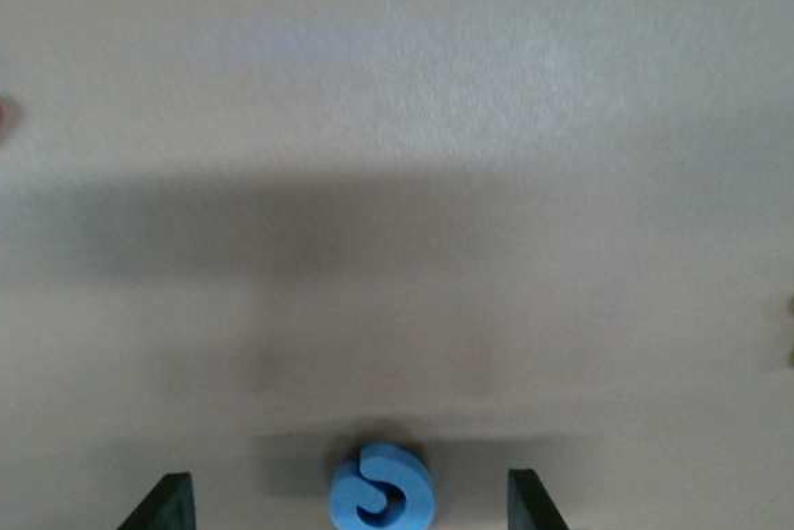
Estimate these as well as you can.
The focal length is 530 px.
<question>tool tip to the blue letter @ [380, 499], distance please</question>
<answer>1.1 centimeters.</answer>
